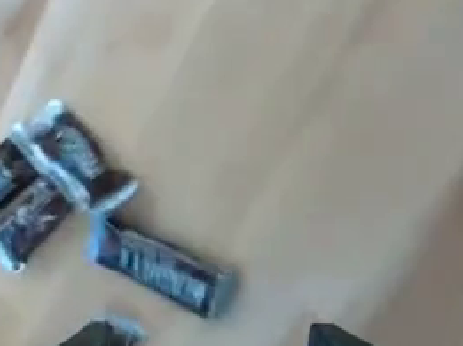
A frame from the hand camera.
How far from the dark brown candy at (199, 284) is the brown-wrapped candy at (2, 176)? 136 millimetres
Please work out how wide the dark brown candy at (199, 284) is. 25 millimetres
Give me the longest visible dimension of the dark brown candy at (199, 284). 82 millimetres
